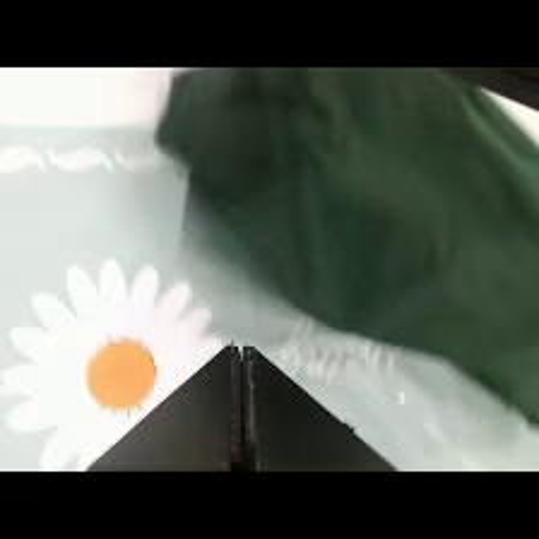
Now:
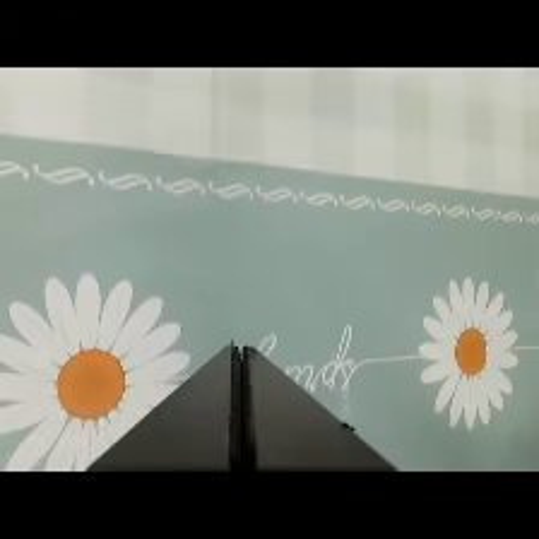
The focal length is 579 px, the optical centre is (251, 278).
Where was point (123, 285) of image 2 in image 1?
[148, 270]
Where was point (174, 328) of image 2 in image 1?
[204, 312]
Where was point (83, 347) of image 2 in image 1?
[111, 338]
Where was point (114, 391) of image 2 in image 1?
[145, 378]
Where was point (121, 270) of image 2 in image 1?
[145, 254]
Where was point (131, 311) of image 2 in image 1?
[157, 296]
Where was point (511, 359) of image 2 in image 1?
out of view
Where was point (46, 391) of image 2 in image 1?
[76, 382]
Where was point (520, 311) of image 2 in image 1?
out of view
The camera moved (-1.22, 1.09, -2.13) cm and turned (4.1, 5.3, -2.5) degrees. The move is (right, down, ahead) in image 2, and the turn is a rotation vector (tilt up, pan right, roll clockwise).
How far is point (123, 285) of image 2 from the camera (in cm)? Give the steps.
Match in image 1: (148, 270)
Lens distortion: small
Without the rotation = (148, 270) rotated by (-4.1, -5.3, 2.5) degrees = (91, 306)
Parallax in x = 91 - 123 = -32 px
Pixels from centre = 91 - 251 = -160 px
Depth = (focal length * move right - pixels from centre * move ahead) / parallax = (579 * (-1.22) - (-160) * (-2.13)) / (-32) = (-706.38 - 340.8) / (-32) = -1047.18 / (-32) = 32.7 cm
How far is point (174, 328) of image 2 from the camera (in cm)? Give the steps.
Match in image 1: (204, 312)
Lens distortion: small
Without the rotation = (204, 312) rotated by (-4.1, -5.3, 2.5) degrees = (147, 351)
Parallax in x = 147 - 174 = -27 px
Pixels from centre = 147 - 251 = -104 px
Depth = (focal length * move right - pixels from centre * move ahead) / parallax = (579 * (-1.22) - (-104) * (-2.13)) / (-27) = (-706.38 - 221.52) / (-27) = -927.9 / (-27) = 34.4 cm
